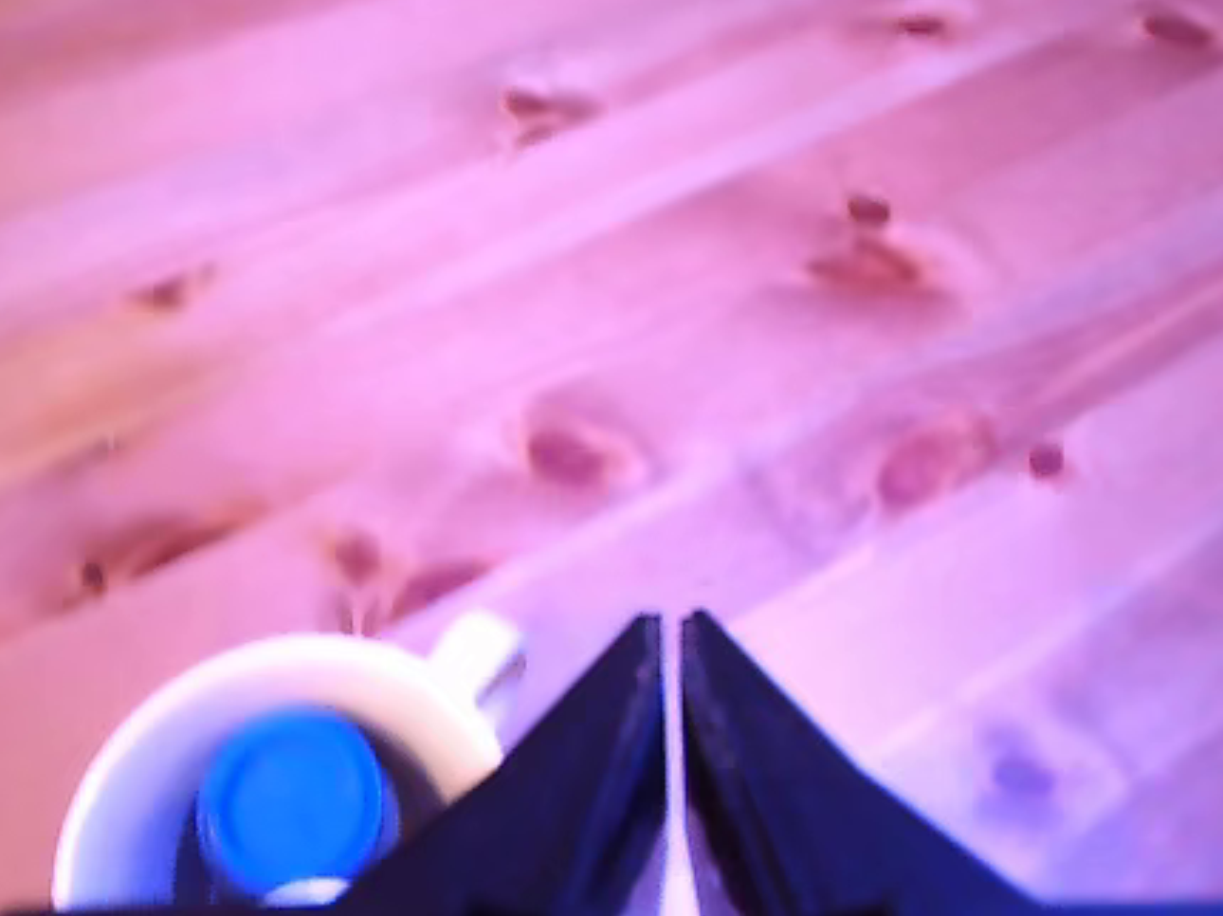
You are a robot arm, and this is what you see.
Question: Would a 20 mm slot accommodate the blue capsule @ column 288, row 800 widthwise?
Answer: no

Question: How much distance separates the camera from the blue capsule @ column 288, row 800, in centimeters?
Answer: 25.7

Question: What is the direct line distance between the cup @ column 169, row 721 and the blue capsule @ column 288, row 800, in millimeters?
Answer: 29

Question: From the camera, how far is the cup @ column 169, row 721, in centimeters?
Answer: 25.2

